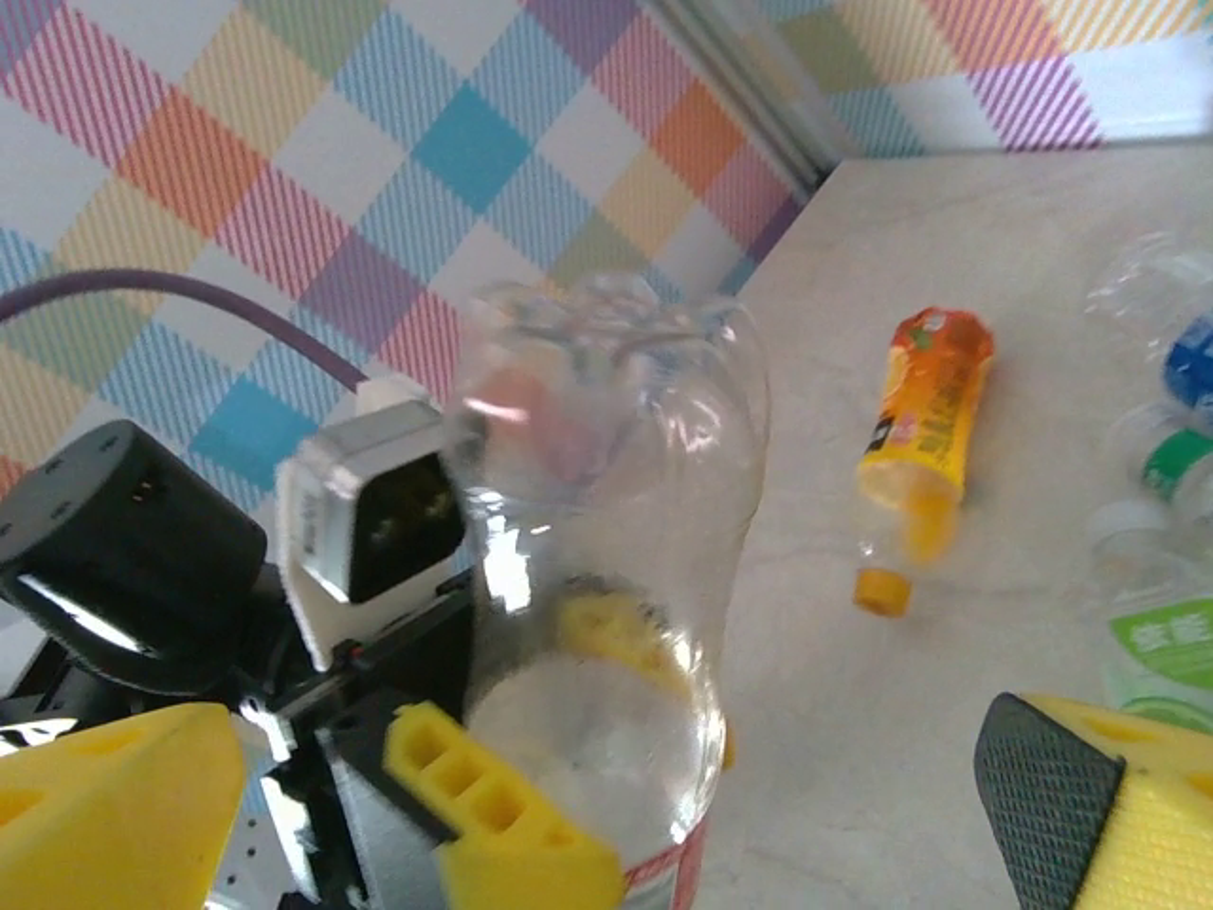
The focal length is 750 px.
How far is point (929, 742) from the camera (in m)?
0.400
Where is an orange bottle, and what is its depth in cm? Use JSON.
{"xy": [925, 408], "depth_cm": 45.3}
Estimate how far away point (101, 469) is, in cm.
21.0
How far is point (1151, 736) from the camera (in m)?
0.076
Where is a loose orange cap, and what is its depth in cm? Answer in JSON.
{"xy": [878, 590], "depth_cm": 42.2}
